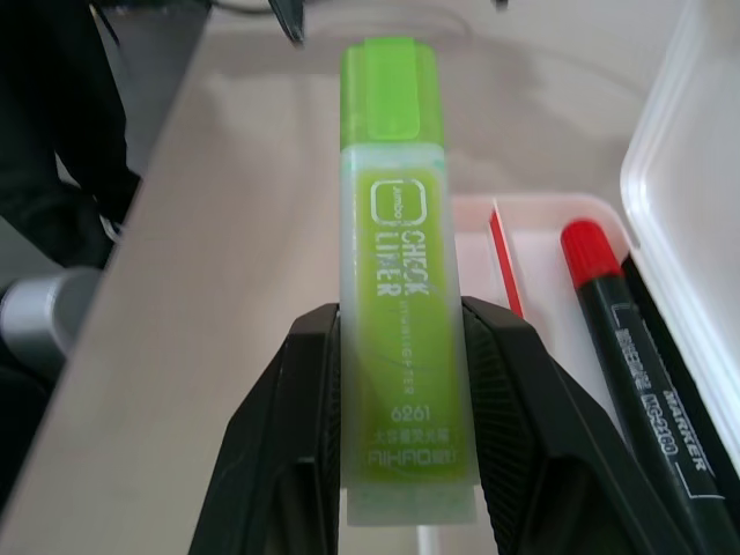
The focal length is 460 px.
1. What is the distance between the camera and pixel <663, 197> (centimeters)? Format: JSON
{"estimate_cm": 19}
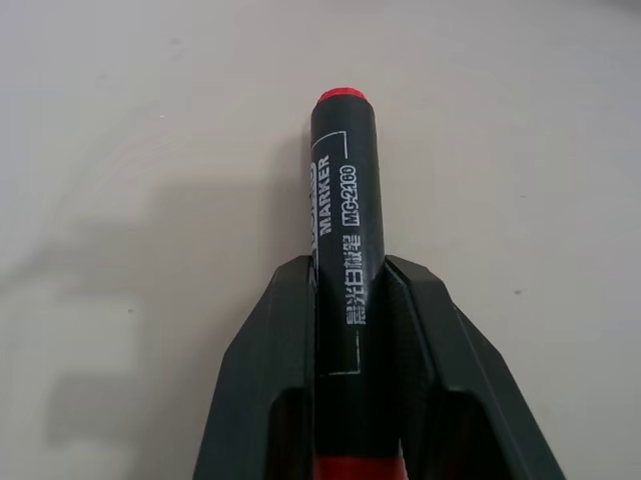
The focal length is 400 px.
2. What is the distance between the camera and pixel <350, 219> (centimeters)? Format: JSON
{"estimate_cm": 9}
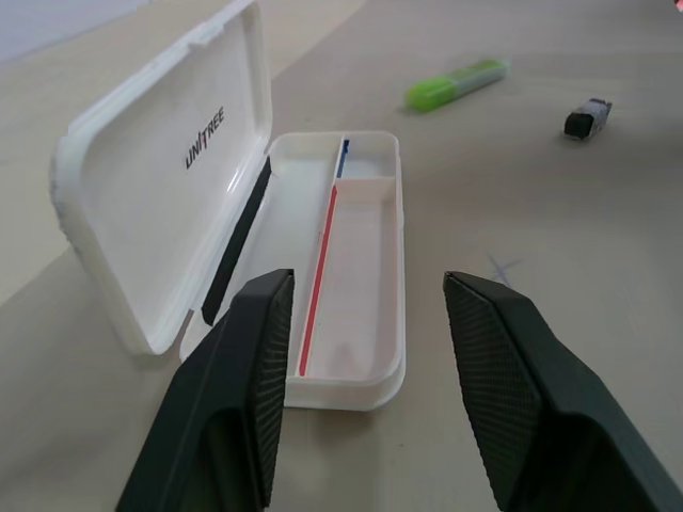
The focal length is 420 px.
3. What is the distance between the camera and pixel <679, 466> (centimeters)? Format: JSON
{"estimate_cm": 13}
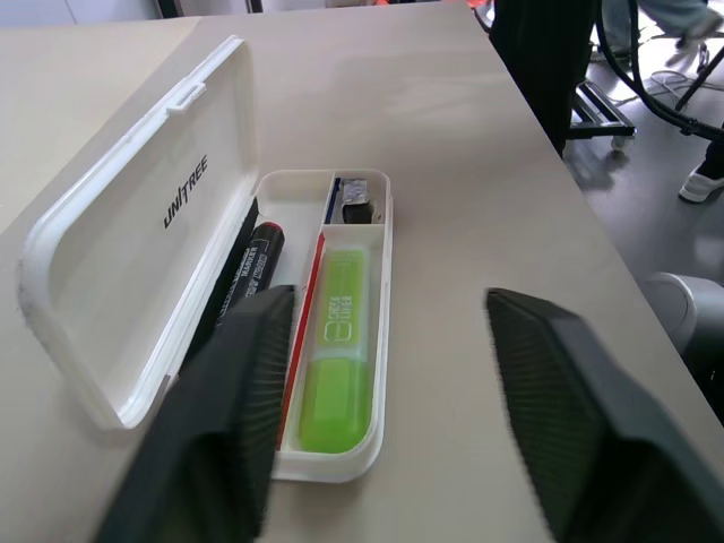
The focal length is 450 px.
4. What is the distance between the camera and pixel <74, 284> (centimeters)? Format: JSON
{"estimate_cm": 14}
